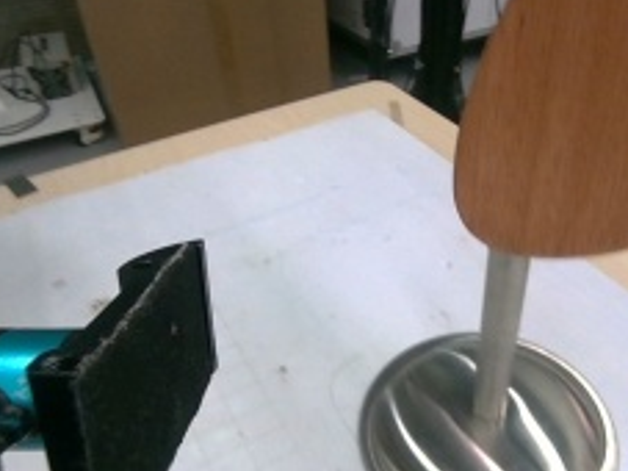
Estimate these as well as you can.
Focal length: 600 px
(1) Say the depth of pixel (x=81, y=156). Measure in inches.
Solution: 78.8 inches.
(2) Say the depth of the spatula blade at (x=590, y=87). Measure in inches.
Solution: 6.0 inches.
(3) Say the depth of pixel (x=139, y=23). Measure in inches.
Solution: 72.2 inches.
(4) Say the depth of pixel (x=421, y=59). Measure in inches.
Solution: 58.9 inches.
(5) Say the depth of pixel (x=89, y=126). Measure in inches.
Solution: 79.7 inches.
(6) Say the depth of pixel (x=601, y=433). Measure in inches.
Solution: 12.8 inches.
